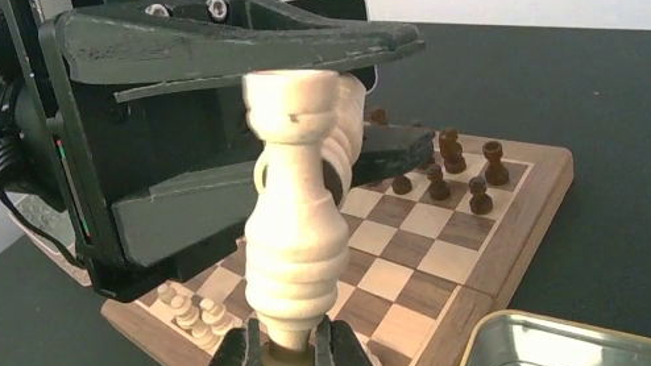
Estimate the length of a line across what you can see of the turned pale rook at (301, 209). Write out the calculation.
Actual span ≈ 1.4 cm
Opposite edges: (253, 210), (338, 209)
Span in pixels = √((338 - 253)² + (210 - 209)²) = 85 px
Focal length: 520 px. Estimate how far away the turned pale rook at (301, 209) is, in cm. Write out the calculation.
Depth = focal length × actual span / span in pixels = 520 × 1.4 / 85 = 8.6 cm
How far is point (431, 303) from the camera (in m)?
0.32
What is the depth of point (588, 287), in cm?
31.8
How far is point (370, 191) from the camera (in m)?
0.43
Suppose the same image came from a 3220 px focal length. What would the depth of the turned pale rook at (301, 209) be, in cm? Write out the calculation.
Depth = focal length × actual span / span in pixels = 3220 × 1.4 / 85 = 53.0 cm
